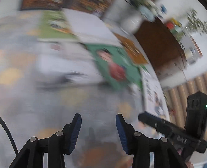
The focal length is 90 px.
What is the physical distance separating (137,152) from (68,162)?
0.471 ft

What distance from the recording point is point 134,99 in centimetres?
27.8

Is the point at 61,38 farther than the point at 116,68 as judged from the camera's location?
No

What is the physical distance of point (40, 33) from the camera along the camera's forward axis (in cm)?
18.8

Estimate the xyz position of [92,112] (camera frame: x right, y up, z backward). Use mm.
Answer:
(-22, -60, -187)

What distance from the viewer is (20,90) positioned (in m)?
0.120

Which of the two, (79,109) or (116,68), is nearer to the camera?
(79,109)

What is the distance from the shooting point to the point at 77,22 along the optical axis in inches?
9.95

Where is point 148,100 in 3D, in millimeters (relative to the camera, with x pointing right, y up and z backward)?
(167, -59, -314)

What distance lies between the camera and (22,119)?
10.5 cm

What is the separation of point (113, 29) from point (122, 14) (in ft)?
0.560

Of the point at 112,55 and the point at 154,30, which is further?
the point at 154,30

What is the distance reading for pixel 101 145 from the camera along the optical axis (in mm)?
167

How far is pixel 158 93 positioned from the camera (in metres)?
0.400

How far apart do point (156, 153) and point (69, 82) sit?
0.178 metres

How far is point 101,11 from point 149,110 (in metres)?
0.484

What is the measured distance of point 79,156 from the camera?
13.3cm
